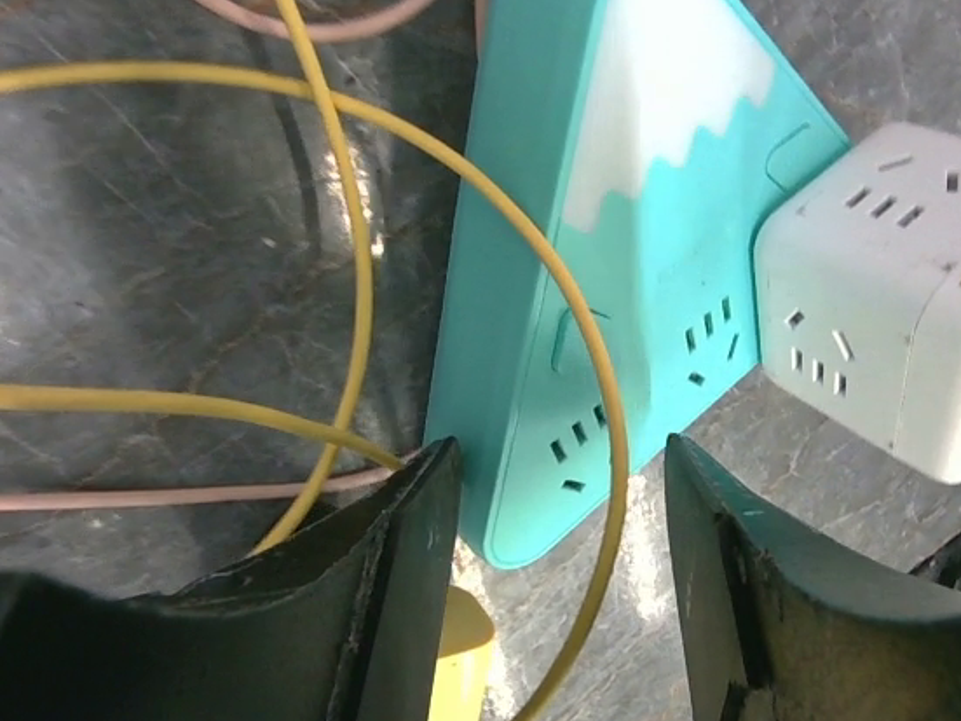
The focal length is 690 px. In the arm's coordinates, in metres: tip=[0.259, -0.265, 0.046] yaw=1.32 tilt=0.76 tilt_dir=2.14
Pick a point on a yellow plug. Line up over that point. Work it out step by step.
Yellow plug: at (466, 629)
Where the gripper would land: (560, 451)
Offset right in the image ~ -0.016 m
Offset up in the image ~ -0.057 m
Image right, in the arm's axes = (cos(yaw), sin(yaw)) = (cos(1.32), sin(1.32)) = (0.248, 0.969)
Image up, in the arm's axes = (-sin(yaw), cos(yaw)) = (-0.969, 0.248)
Move = offset right * image right + offset up * image up = -0.016 * (0.248, 0.969) + (-0.057) * (-0.969, 0.248) = (0.051, -0.030) m
Goal = tip + move = (0.259, -0.265) + (0.051, -0.030) = (0.310, -0.295) m
Length of the move = sqrt(0.051**2 + (-0.030)**2) = 0.059 m
Lined up already (within 0.02 m)? 0.059 >= 0.02, so no
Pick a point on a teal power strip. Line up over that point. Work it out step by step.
Teal power strip: at (646, 123)
Where the gripper would land: (560, 451)
Offset right in the image ~ 0.011 m
Offset up in the image ~ 0.067 m
Image right, in the arm's axes = (cos(yaw), sin(yaw)) = (cos(1.32), sin(1.32)) = (0.248, 0.969)
Image up, in the arm's axes = (-sin(yaw), cos(yaw)) = (-0.969, 0.248)
Move = offset right * image right + offset up * image up = 0.011 * (0.248, 0.969) + 0.067 * (-0.969, 0.248) = (-0.062, 0.027) m
Goal = tip + move = (0.259, -0.265) + (-0.062, 0.027) = (0.197, -0.238) m
Length of the move = sqrt((-0.062)**2 + 0.027**2) = 0.068 m
Lined up already (within 0.02 m)? 0.068 >= 0.02, so no
